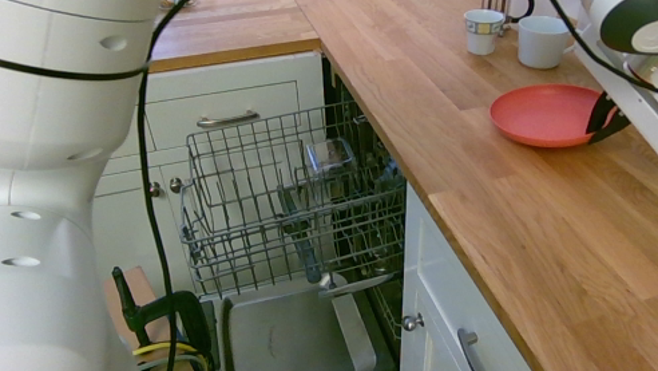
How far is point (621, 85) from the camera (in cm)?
65.8
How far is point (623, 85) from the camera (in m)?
0.654
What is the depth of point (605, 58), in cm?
67.1
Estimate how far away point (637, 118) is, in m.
0.649
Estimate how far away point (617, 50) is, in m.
0.519
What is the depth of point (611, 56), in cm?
66.3
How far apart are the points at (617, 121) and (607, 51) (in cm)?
9.5
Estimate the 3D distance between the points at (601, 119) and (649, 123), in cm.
8.8
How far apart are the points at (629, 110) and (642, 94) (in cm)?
3.1
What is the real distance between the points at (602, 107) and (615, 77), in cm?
5.9
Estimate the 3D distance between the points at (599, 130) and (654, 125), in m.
0.103
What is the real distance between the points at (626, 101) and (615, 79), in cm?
3.1
